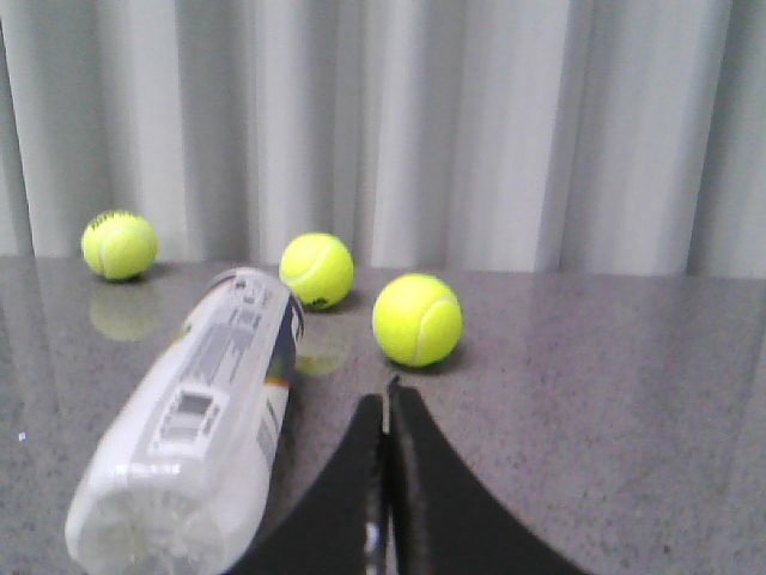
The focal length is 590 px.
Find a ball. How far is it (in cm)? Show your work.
Position in the image: (415, 312)
Edges: (405, 274), (428, 364)
Size in the image = sqrt((428 - 405)**2 + (364 - 274)**2) = 93 px
True size ~ 6.7 cm
Distance = focal length * true size / size in the image = 590 * 6.7 / 93 = 42.5 cm
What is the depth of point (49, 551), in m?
0.264
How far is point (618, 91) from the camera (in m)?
0.641
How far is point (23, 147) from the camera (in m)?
0.630
